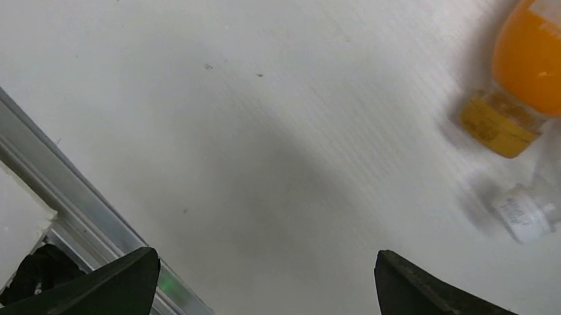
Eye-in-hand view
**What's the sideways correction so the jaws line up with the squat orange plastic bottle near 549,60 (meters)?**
right 0.125 meters

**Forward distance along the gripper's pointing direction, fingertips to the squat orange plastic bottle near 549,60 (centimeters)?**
8.2 centimeters

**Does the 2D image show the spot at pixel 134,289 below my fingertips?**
yes

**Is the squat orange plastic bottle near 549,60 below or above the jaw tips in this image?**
above

